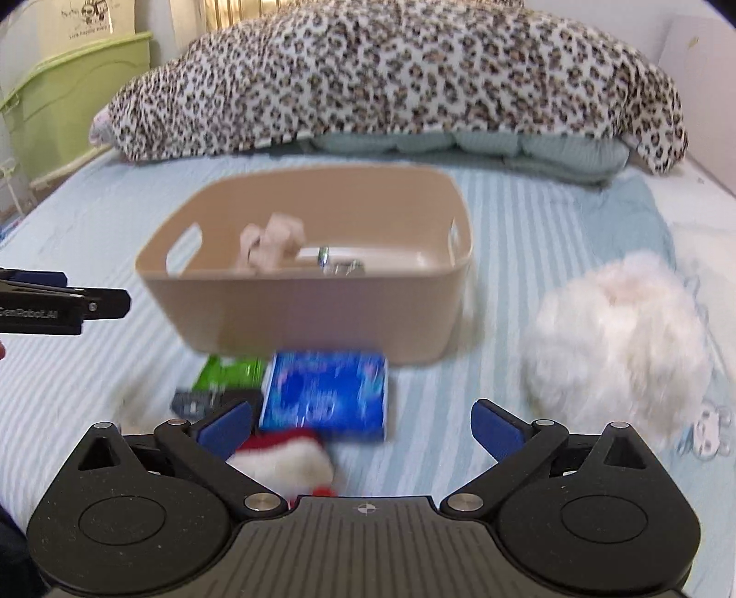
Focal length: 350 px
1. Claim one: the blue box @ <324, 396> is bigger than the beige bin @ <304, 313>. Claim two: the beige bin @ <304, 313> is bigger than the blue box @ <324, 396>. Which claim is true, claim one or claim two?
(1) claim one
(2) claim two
(2)
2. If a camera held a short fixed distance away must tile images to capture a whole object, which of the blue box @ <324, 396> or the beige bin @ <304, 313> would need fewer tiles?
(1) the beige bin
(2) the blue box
(2)
